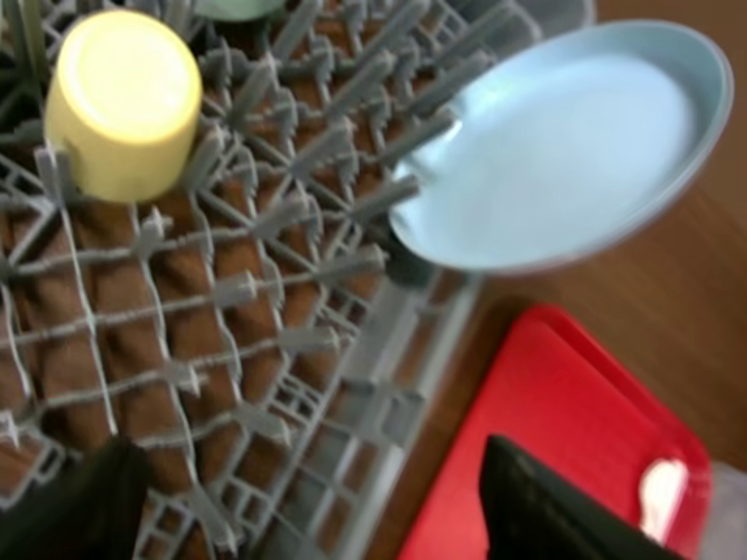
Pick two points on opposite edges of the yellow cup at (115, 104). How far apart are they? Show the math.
Actual span ~ 6.0 cm
Edges: (50, 88), (195, 125)
Apparent span = sqrt((195 - 50)**2 + (125 - 88)**2) = 150 px
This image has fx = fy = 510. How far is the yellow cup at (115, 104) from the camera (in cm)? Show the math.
Depth = focal length * actual span / apparent span = 510 * 6.0 / 150 = 20.4 cm
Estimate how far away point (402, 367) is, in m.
0.298
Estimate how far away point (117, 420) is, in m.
0.298
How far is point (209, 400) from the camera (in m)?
0.319
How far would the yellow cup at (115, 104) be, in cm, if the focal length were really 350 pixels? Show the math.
Depth = focal length * actual span / apparent span = 350 * 6.0 / 150 = 14.0 cm
